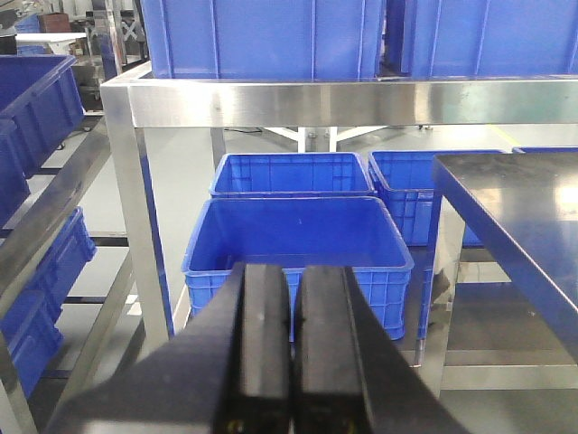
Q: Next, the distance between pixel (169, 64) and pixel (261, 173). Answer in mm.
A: Around 764 millimeters.
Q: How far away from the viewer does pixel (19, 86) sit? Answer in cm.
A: Looks like 98.3 centimeters.
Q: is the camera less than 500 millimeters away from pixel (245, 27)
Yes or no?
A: No
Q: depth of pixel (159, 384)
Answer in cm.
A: Estimated at 6.6 centimeters.
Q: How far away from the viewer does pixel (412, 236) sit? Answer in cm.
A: It's roughly 115.8 centimeters from the lens.
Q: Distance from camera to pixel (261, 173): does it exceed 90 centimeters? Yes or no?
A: Yes
